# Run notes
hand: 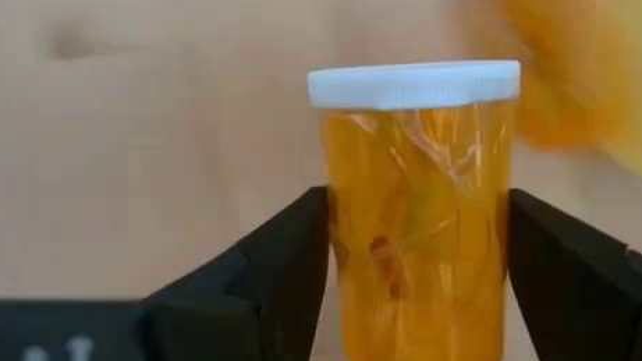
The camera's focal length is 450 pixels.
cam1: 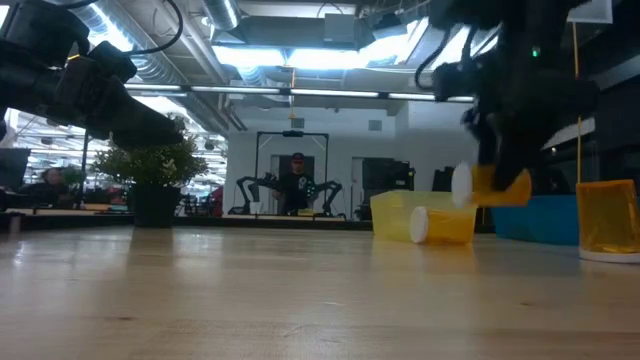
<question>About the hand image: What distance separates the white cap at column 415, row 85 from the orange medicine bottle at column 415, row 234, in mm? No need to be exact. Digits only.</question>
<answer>30</answer>
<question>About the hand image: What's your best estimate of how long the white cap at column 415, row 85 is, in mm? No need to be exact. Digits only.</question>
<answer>44</answer>
